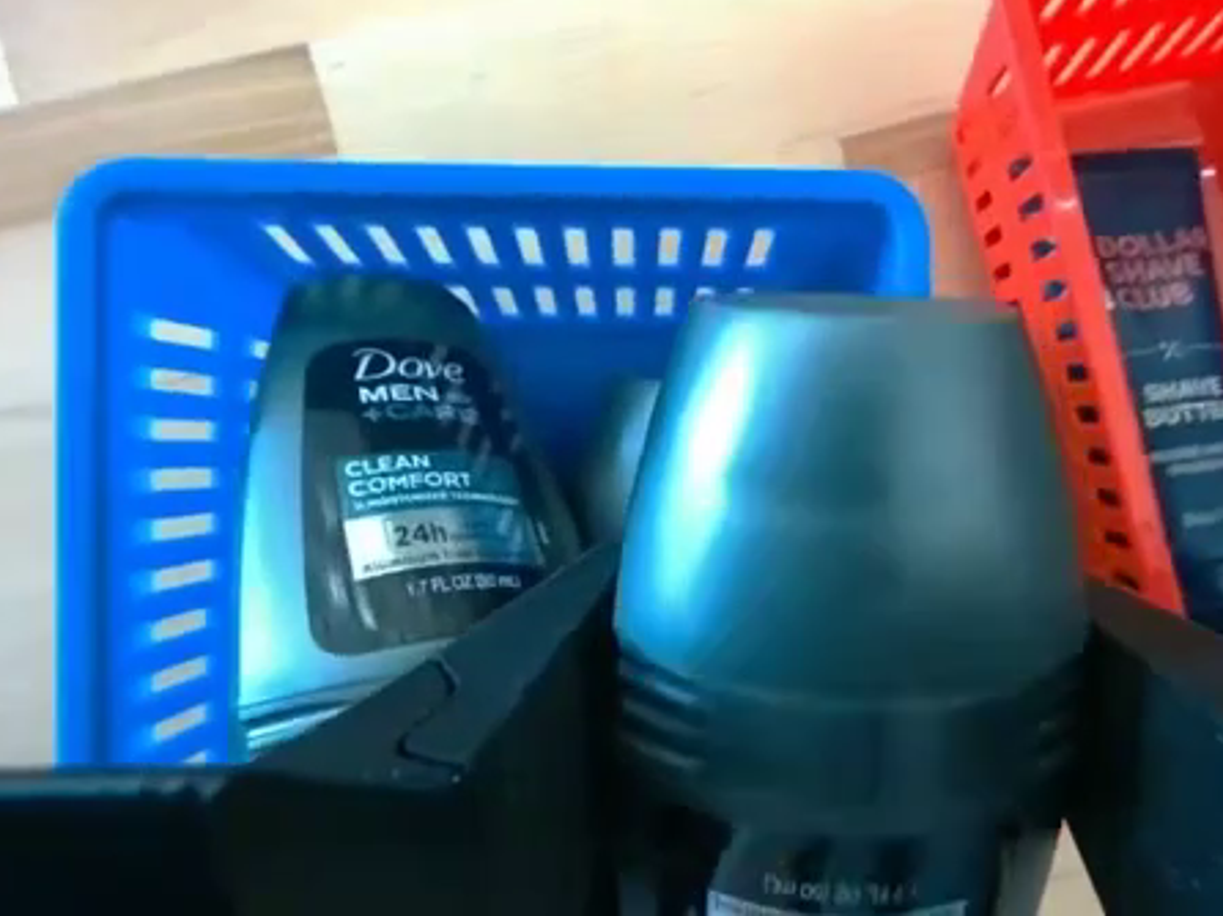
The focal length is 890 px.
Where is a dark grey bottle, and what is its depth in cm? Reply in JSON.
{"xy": [845, 478], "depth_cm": 7.3}
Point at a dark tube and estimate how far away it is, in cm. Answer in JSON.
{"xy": [1172, 341], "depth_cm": 16.6}
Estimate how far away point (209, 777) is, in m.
0.04
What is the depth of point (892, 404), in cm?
7.4
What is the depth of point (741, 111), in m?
0.18
